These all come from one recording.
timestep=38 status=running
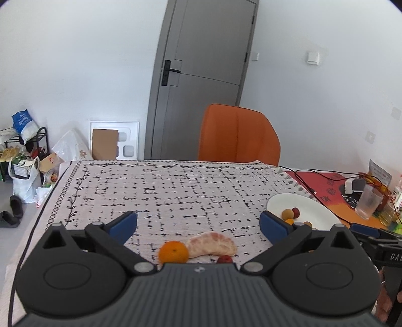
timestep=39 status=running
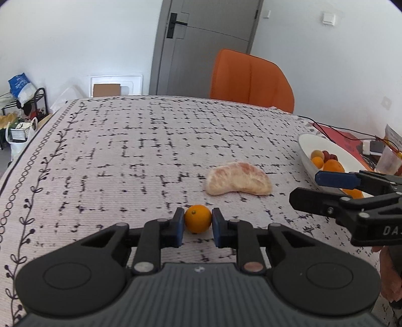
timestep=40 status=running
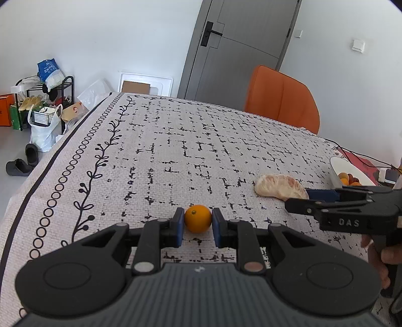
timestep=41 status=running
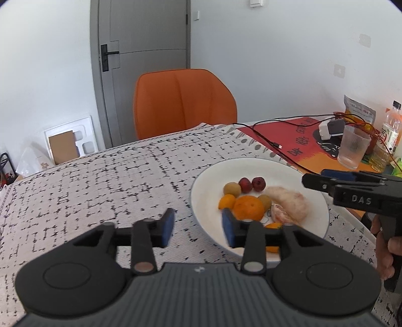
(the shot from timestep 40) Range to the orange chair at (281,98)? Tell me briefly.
It's roughly 786 mm from the lens.
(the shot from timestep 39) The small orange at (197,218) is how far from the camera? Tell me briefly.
Estimated at 142 mm.
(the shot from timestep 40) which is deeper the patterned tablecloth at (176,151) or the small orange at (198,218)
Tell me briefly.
I'd go with the patterned tablecloth.
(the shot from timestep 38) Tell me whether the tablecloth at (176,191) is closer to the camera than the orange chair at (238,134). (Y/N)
Y
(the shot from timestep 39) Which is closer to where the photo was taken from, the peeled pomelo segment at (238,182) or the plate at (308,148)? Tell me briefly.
The peeled pomelo segment, by the look of it.
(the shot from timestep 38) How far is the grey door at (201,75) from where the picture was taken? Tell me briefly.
Its depth is about 1571 mm.
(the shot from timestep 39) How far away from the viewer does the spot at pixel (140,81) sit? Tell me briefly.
Close to 1429 mm.
